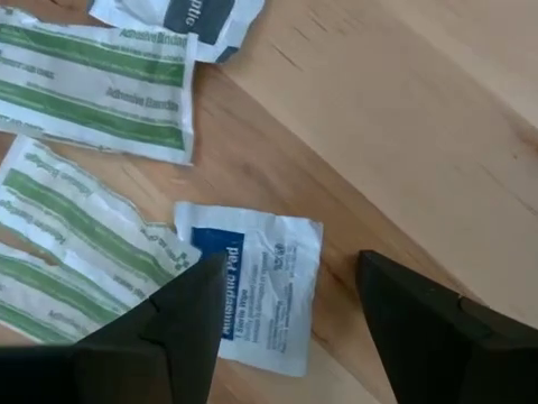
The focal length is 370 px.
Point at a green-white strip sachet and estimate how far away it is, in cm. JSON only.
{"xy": [91, 82], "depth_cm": 12.0}
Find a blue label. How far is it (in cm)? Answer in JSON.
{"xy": [213, 240], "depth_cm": 11.8}
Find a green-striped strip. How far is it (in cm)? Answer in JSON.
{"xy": [156, 72], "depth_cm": 11.5}
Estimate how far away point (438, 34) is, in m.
0.10
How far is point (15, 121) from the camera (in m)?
0.13
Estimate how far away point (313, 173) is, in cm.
11.0
